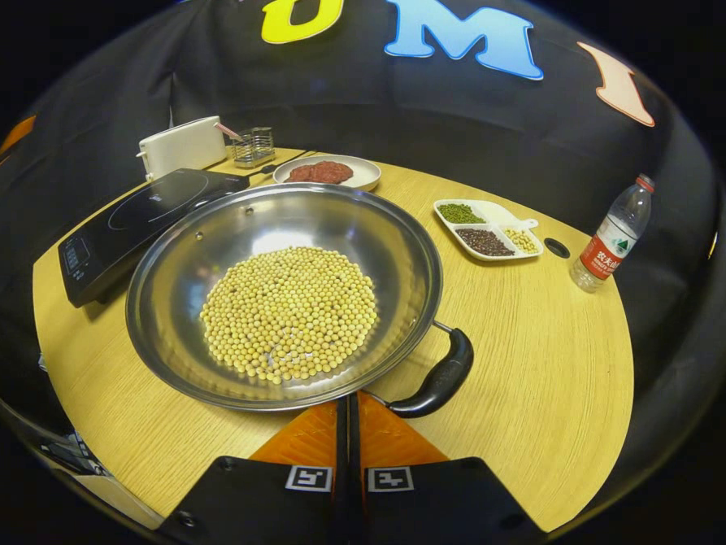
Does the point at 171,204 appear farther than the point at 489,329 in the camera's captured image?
Yes

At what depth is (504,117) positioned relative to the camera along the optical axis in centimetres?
41.9

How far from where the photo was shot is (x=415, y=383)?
20.2 cm

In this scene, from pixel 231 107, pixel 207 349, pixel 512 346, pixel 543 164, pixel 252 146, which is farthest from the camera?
pixel 231 107

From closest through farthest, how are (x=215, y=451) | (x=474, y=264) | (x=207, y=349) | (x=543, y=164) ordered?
(x=215, y=451) < (x=207, y=349) < (x=474, y=264) < (x=543, y=164)

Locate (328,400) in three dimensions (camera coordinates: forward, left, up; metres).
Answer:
(0.122, 0.018, -0.077)

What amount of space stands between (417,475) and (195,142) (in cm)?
75.5

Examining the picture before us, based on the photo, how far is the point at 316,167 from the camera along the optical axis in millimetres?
474

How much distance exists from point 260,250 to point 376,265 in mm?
132

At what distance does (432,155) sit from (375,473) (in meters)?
0.672

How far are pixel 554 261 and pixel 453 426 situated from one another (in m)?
0.351

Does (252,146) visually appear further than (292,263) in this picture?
Yes

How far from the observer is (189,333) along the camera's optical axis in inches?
7.46

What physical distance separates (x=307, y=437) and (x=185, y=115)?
1.140 m

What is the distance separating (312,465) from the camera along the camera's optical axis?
0.230ft

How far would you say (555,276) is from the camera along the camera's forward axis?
324mm

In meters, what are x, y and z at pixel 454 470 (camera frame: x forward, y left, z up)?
(0.060, -0.032, -0.074)

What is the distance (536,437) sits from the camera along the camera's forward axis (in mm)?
152

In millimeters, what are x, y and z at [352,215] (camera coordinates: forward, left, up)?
(283, 11, 71)

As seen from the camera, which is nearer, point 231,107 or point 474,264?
point 474,264

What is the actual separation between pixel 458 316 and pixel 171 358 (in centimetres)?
27.5

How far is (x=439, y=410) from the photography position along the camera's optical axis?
7.18 inches

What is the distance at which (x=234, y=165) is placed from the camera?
57.4 centimetres
